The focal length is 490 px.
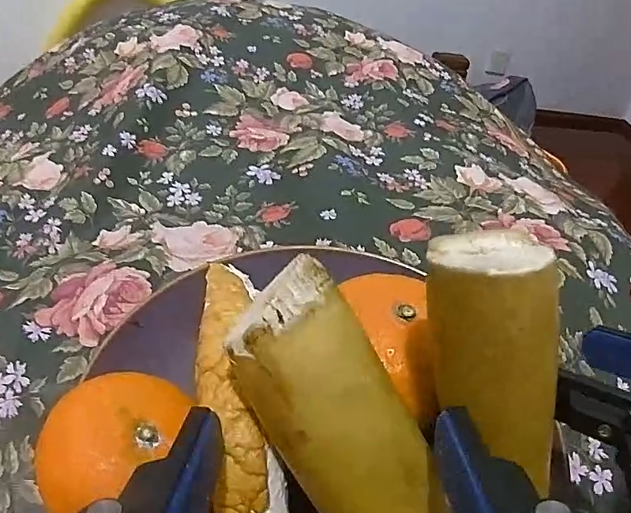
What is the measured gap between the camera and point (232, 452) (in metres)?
0.124

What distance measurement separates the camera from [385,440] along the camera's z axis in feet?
0.381

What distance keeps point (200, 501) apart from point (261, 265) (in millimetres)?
140

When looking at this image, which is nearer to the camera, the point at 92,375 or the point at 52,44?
the point at 92,375

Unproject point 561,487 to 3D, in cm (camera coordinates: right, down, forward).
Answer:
(9.4, 8.7, 15.4)

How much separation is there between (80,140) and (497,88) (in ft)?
4.372

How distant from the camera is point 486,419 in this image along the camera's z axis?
0.392 ft

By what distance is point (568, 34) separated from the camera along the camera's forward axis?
60.55 inches

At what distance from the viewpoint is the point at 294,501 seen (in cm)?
15.8

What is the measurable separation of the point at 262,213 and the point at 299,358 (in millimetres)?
204

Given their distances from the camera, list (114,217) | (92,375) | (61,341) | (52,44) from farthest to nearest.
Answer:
(52,44), (114,217), (61,341), (92,375)

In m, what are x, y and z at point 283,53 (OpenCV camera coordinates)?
(-0.034, -0.212, 0.475)

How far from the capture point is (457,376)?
0.121 metres

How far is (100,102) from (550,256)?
41.2cm

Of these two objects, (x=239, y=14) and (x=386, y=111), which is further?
(x=239, y=14)

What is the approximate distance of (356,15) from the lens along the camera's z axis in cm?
134.6

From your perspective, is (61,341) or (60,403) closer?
(60,403)

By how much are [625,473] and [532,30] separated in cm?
180.1

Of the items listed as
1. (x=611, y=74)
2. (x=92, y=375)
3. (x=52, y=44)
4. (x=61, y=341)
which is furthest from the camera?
(x=611, y=74)

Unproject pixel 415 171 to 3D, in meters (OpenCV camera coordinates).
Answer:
(0.074, -0.064, 0.355)

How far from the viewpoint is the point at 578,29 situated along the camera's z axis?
5.016 ft

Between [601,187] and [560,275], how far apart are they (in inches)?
63.95

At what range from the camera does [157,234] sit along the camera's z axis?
0.925 ft
